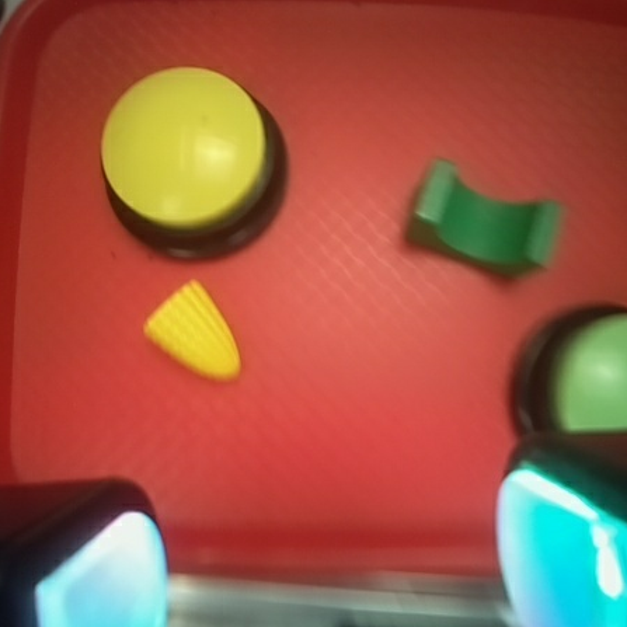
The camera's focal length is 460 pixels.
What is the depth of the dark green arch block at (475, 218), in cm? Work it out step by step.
True span ≈ 6.1 cm
Edge pixels: (416, 197), (551, 247)
Span in pixels = √((551 - 416)² + (247 - 197)²) = 144 px
Depth = focal length × true span / span in pixels = 460 × 6.1 / 144 = 19.5 cm
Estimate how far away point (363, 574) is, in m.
0.20
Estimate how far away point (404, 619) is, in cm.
19.1
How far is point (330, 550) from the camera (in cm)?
20.4
